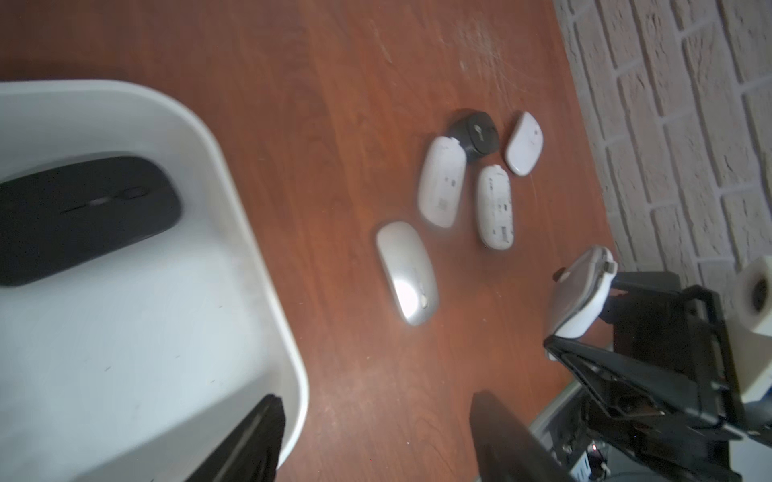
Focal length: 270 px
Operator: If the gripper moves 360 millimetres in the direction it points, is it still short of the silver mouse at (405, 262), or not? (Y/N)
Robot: N
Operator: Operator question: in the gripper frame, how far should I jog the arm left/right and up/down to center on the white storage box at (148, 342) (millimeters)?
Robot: left: 167; down: 57
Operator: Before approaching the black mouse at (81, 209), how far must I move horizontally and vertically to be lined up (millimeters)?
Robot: left: 190; up: 31
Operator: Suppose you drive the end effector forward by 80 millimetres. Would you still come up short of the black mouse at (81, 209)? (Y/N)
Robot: Y
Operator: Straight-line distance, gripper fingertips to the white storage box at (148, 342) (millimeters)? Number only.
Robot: 195
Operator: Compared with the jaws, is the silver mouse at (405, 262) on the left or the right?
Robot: right
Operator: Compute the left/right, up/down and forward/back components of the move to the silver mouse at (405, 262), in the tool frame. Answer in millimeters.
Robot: right: 28; down: 58; forward: 195
